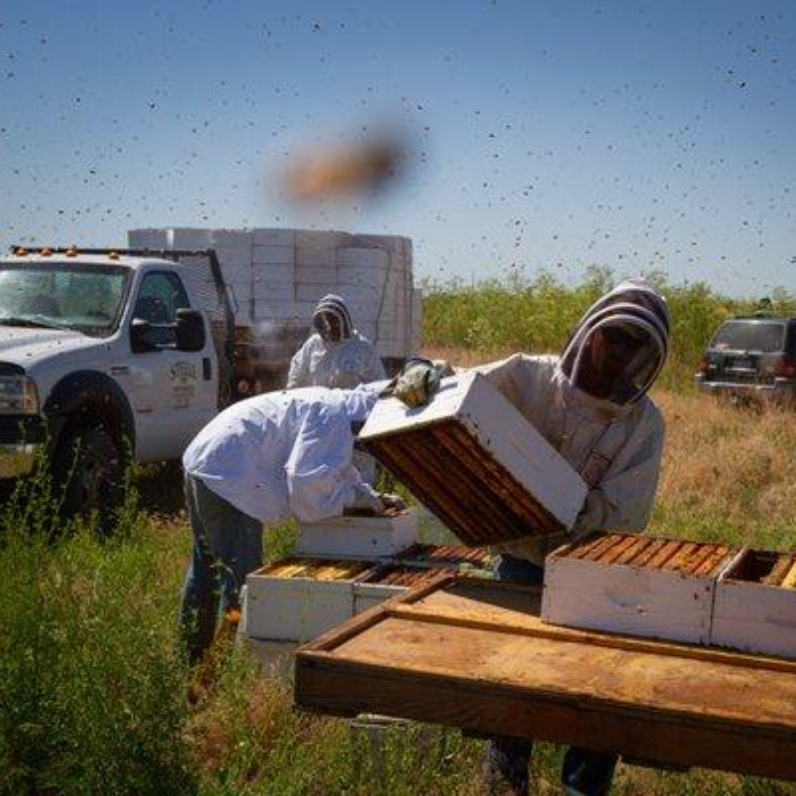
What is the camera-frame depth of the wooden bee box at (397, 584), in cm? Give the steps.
Edges: (353, 606), (436, 568)
Physical size across the line of sight ≈ 43.1 cm
Apparent size = sqrt((436 - 353)^2 + (606 - 568)^2) = 91 px
Focal length ≈ 1050 px
Depth = focal length * physical size / apparent size = 1050 * 43.1 / 91 = 497.3 cm
